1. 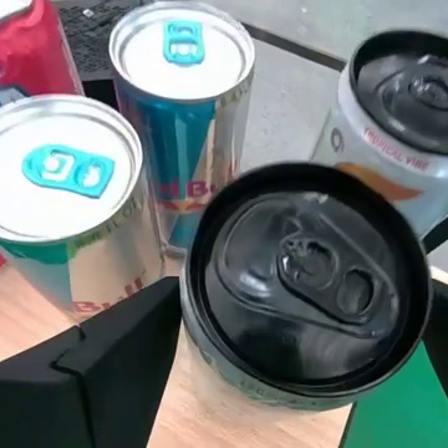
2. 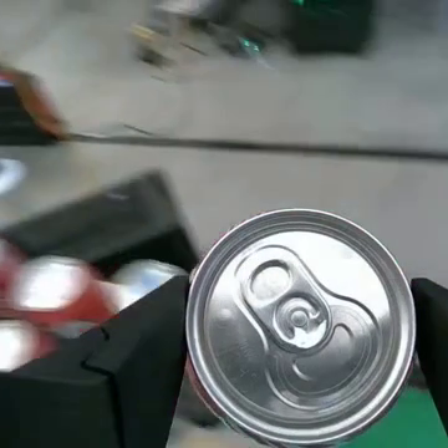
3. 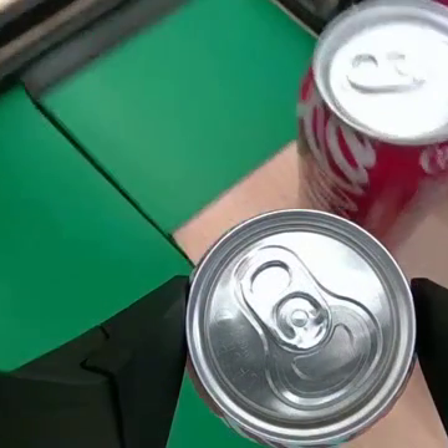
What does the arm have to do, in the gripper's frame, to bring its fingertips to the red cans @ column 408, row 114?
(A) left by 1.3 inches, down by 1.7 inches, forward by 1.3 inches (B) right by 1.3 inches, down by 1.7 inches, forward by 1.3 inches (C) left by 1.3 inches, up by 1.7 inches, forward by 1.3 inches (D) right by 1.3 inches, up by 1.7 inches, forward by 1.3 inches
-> D
